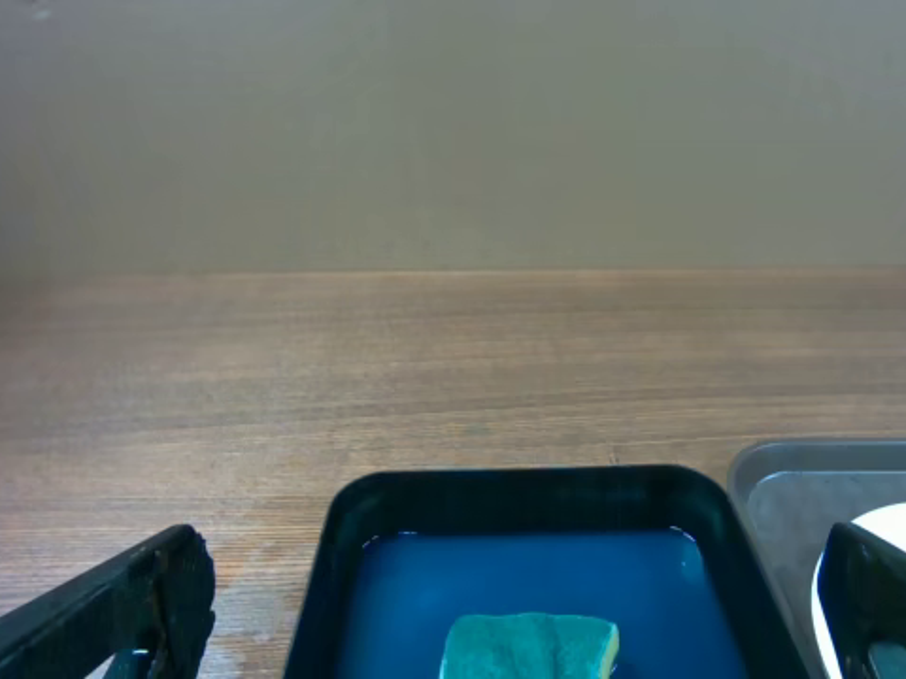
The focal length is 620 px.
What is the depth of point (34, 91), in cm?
51.1
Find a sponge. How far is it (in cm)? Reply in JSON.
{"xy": [529, 644], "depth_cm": 23.1}
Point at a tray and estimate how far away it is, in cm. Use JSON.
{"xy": [806, 483], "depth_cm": 34.9}
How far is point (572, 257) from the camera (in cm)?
61.1
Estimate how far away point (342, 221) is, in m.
0.582
